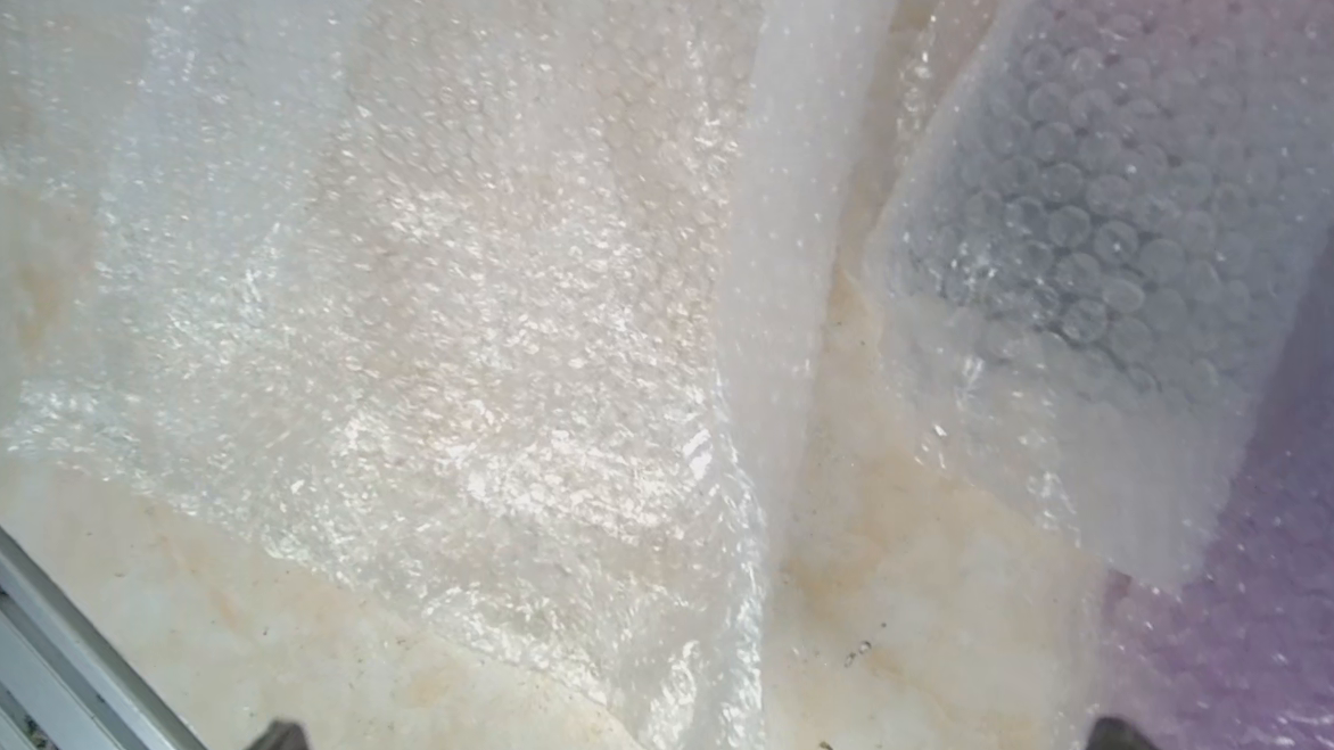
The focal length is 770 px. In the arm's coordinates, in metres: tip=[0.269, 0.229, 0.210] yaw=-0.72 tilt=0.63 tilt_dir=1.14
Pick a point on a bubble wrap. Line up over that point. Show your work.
Bubble wrap: pixel (1118, 192)
Going straight down, the gripper lands at: (811, 505)
Error right in the picture ~ 0.081 m
Error up in the picture ~ 0.083 m
Picture right, in the arm's axes = (cos(yaw), sin(yaw)) = (cos(-0.72), sin(-0.72)) = (0.752, -0.659)
Picture up, in the arm's axes = (-sin(yaw), cos(yaw)) = (0.659, 0.752)
Move = error right * picture right + error up * picture up = 0.081 * (0.752, -0.659) + 0.083 * (0.659, 0.752) = (0.116, 0.009) m
New position = tip + move = (0.269, 0.229) + (0.116, 0.009) = (0.385, 0.238) m
Distance to move = sqrt(0.116**2 + 0.009**2) = 0.116 m
Lined up to begin with (within 0.02 m)? 0.116 >= 0.02, so no
